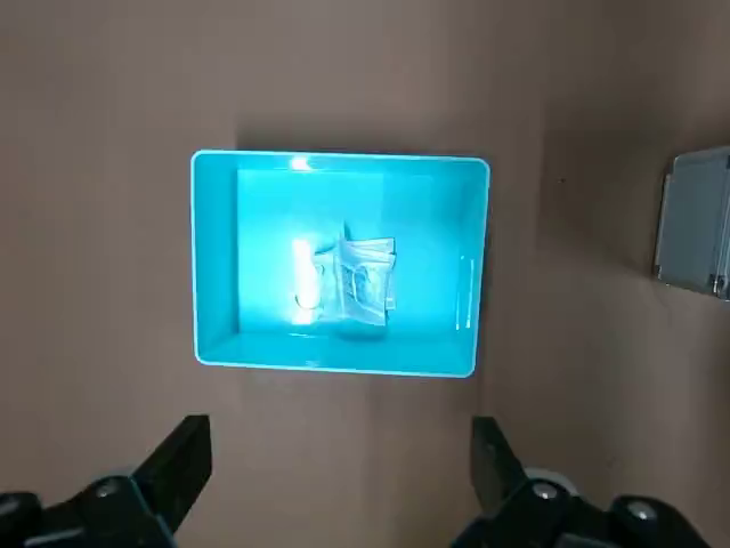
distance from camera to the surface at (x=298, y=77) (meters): 0.55
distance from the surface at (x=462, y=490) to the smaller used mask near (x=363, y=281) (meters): 0.33
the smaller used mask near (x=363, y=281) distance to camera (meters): 0.58
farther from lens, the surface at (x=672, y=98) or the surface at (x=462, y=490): surface at (x=462, y=490)
